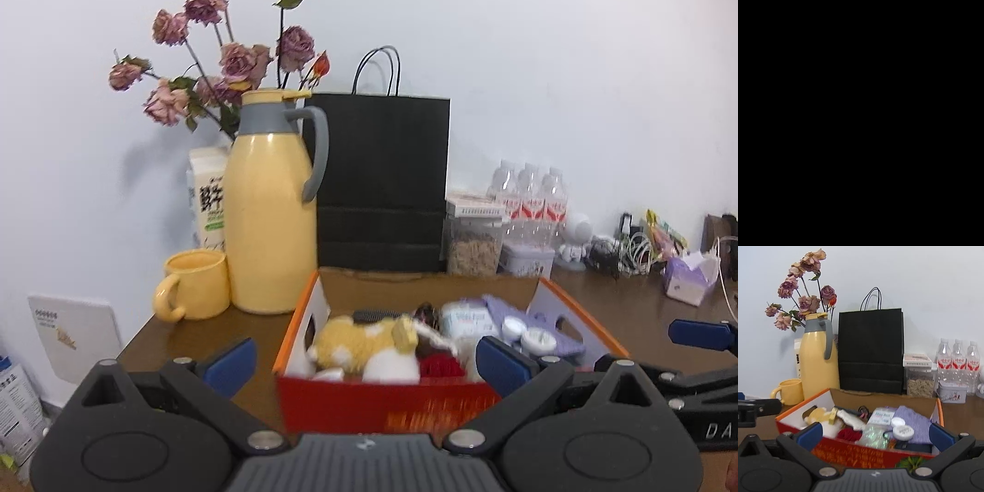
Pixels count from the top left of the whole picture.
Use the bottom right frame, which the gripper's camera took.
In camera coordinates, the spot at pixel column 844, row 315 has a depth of 0.624m.
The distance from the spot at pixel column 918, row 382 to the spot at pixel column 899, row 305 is 0.338m.
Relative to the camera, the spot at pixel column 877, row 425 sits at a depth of 0.328m.
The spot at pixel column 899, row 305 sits 0.643m from the camera.
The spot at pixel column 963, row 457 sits 0.062m from the camera.
